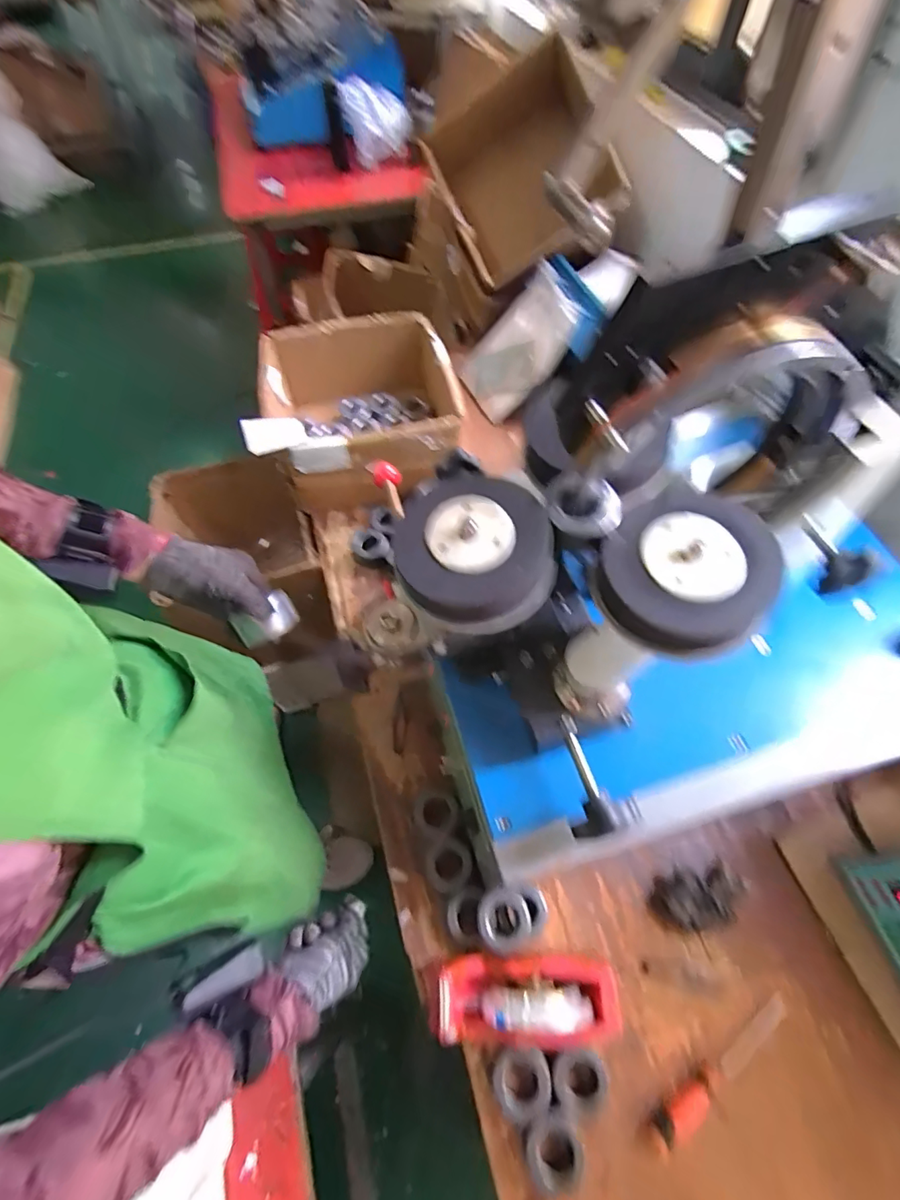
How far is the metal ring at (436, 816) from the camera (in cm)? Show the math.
Endpoints: (436, 789), (436, 837)
True size ≈ 6.4 cm
Size in the image = 837 - 789 = 48 px
Focal length ≈ 510 px
Depth = focal length × true size / size in the image = 510 × 6.4 / 48 = 68.0 cm
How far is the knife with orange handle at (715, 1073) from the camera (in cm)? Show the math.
Endpoints: (785, 1007), (653, 1139)
True size ≈ 20.3 cm
Size in the image = √((785 - 653)² + (1139 - 1007)²) = 187 px
Depth = focal length × true size / size in the image = 510 × 20.3 / 187 = 55.4 cm
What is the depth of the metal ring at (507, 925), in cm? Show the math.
Endpoints: (504, 888), (504, 954)
True size ≈ 7.8 cm
Size in the image = 954 - 888 = 66 px
Depth = focal length × true size / size in the image = 510 × 7.8 / 66 = 60.3 cm
